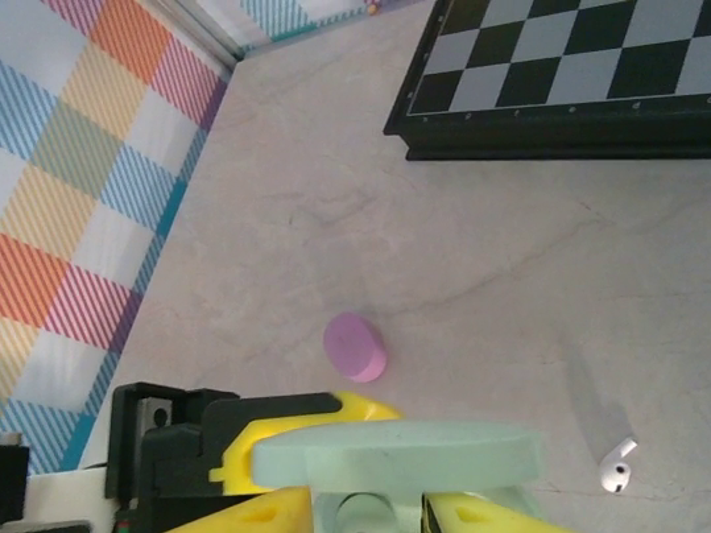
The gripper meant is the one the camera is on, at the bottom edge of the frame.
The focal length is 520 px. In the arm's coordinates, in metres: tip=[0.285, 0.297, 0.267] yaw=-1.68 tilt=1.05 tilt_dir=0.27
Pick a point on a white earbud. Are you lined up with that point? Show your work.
White earbud: pixel (615, 471)
Spot straight below the gripper: (366, 514)
Gap right in the picture ≈ 0.013 m
Gap up in the picture ≈ 0.042 m
Picture right, in the arm's axes = (cos(yaw), sin(yaw)) = (cos(-1.68), sin(-1.68)) = (-0.109, -0.994)
Picture up, in the arm's axes = (-sin(yaw), cos(yaw)) = (0.994, -0.109)
Move = gap right × picture right + gap up × picture up = 0.013 × (-0.109, -0.994) + 0.042 × (0.994, -0.109) = (0.040, -0.018) m
Goal = tip + move = (0.285, 0.297) + (0.040, -0.018) = (0.325, 0.279) m
Length of the move = √(0.040² + (-0.018)²) = 0.044 m
Lined up (within 0.02 m)? 0.044 ≥ 0.02, so no
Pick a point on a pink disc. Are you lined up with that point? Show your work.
Pink disc: pixel (354, 346)
Spot straight below the gripper: (366, 514)
Gap right in the picture ≈ -0.151 m
Gap up in the picture ≈ 0.153 m
Picture right, in the arm's axes = (cos(yaw), sin(yaw)) = (cos(-1.68), sin(-1.68)) = (-0.109, -0.994)
Picture up, in the arm's axes = (-sin(yaw), cos(yaw)) = (0.994, -0.109)
Move = gap right × picture right + gap up × picture up = -0.151 × (-0.109, -0.994) + 0.153 × (0.994, -0.109) = (0.169, 0.133) m
Goal = tip + move = (0.285, 0.297) + (0.169, 0.133) = (0.454, 0.430) m
Length of the move = √(0.169² + 0.133²) = 0.215 m
Lined up (within 0.02 m)? 0.215 ≥ 0.02, so no
